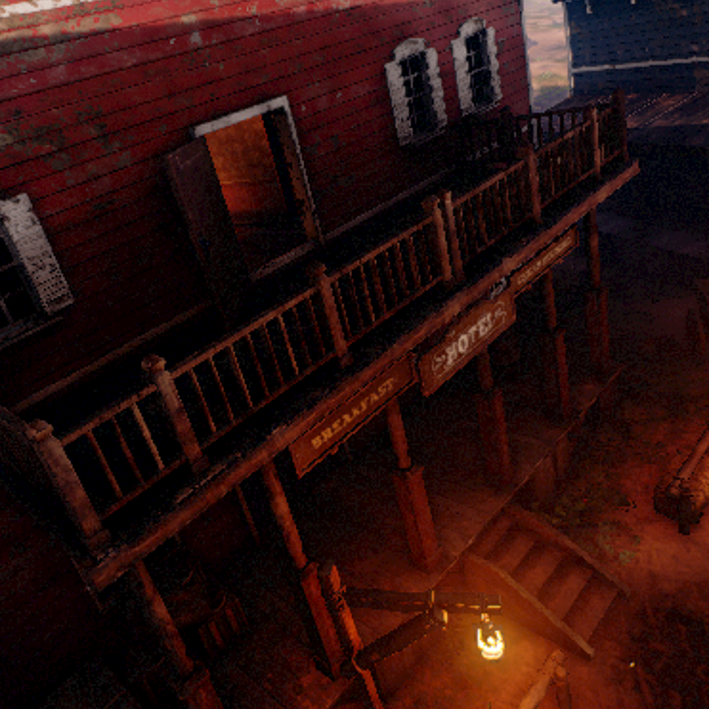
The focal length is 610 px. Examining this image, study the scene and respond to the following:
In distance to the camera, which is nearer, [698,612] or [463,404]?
[698,612]

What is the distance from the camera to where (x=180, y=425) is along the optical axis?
4.92 m

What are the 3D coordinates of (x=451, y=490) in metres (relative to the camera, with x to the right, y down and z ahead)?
(1.52, 2.19, 10.14)

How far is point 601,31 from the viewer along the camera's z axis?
18.7 metres

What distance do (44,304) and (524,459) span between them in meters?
7.70

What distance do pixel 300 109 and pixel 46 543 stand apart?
23.5 ft

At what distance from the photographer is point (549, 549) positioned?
9.40m

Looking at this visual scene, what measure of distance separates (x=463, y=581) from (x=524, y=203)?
18.0 ft

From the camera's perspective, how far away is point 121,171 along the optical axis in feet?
24.2

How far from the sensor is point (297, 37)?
357 inches

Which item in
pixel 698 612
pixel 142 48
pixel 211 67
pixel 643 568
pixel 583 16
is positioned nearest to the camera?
pixel 142 48

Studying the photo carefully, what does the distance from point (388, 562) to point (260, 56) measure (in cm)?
754

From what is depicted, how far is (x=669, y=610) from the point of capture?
28.7 feet

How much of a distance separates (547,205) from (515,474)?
4.18 m

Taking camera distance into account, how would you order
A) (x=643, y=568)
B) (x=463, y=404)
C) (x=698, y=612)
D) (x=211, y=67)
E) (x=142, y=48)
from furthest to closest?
(x=463, y=404) → (x=643, y=568) → (x=698, y=612) → (x=211, y=67) → (x=142, y=48)

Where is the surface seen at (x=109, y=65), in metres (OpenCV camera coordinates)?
(-2.96, -3.49, 7.05)

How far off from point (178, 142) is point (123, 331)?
8.59 feet

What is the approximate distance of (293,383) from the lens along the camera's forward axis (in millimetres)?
5811

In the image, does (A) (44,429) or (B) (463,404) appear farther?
(B) (463,404)

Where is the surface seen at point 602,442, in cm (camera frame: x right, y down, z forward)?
(453, 162, 1198)

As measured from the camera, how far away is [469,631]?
29.4 ft

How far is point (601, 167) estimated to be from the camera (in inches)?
410

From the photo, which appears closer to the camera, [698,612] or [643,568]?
[698,612]
